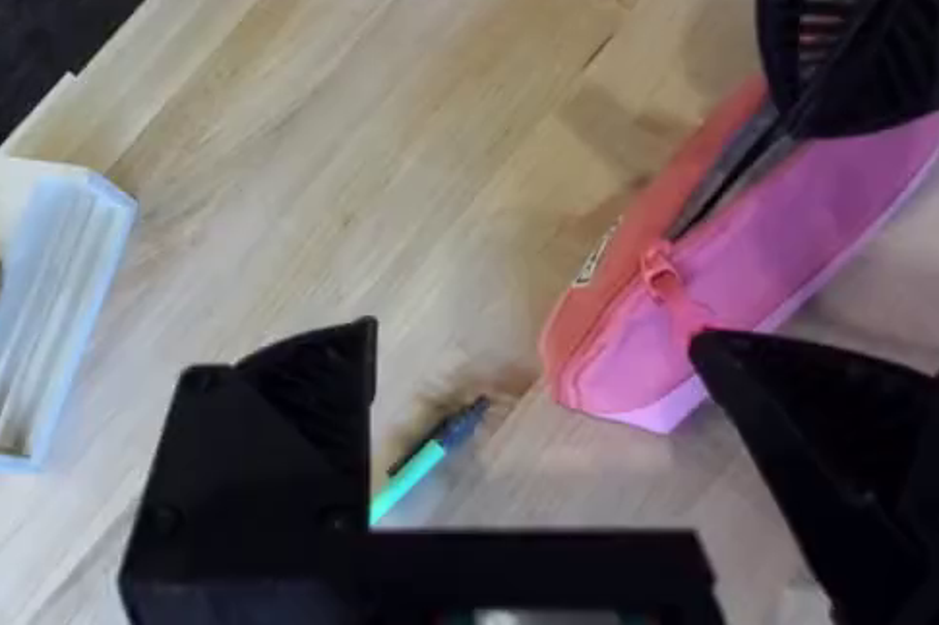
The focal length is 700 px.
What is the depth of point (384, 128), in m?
0.438
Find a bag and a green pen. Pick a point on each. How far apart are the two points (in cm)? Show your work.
Bag: pixel (659, 289), depth ≈ 26.4 cm
Green pen: pixel (452, 432), depth ≈ 35.7 cm
Offset in the image plane ≈ 10.0 cm
Depth offset = 35.7 − 26.4 = 9.3 cm
Total distance = √(offset in the image plane² + depth offset²) = √(10.0² + 9.3²) = 13.7 cm
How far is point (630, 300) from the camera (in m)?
0.270
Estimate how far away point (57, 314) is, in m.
0.440
